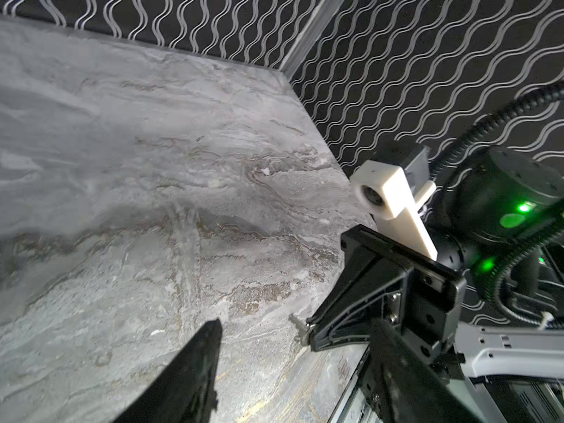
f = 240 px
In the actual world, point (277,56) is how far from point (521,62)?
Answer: 61.4 centimeters
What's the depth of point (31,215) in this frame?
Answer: 28.3 centimeters
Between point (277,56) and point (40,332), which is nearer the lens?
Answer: point (40,332)
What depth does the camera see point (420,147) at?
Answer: 14.6 centimeters
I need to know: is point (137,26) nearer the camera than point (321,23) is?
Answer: yes
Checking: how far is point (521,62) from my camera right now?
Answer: 42.2 centimeters
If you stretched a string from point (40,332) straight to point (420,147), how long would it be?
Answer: 37.0 centimeters
